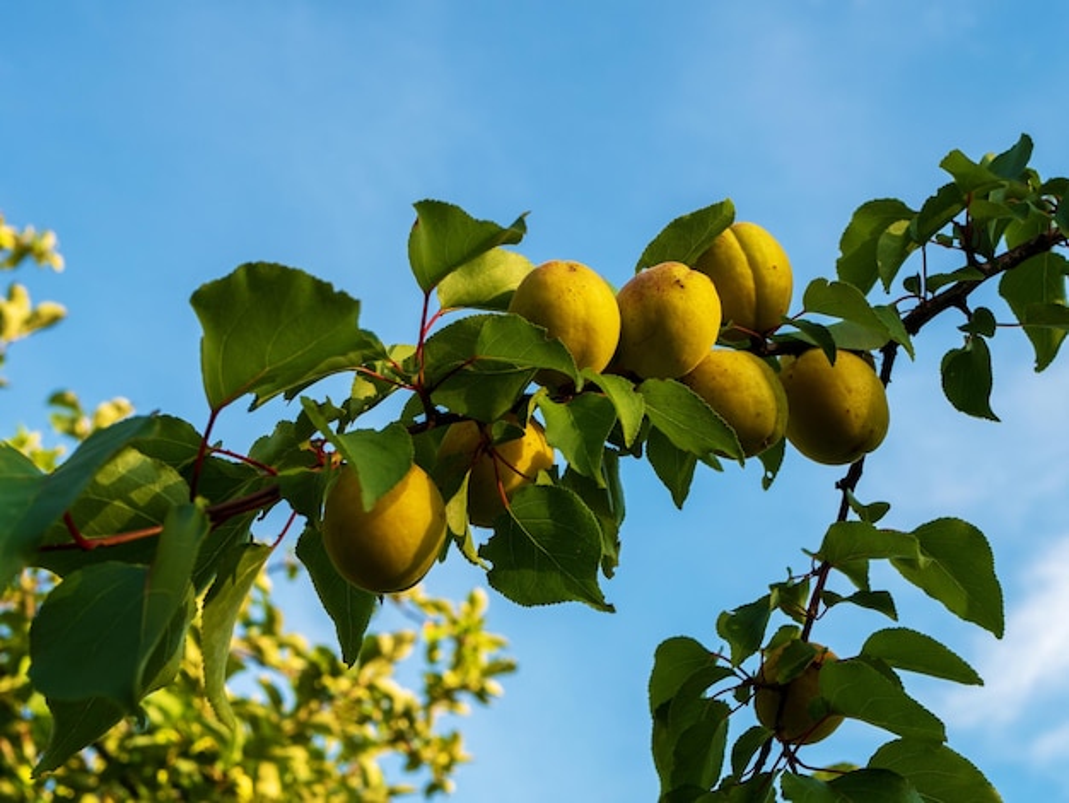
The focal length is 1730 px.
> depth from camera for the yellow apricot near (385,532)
63.5 cm from the camera.
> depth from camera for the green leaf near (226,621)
65.8 cm from the camera.
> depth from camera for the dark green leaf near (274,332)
59.3 cm from the camera.
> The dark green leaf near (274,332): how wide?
It measures about 5.4 cm.
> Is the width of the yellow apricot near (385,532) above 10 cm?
no
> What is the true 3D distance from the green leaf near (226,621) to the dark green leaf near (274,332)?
Roughly 12.9 cm in a straight line.
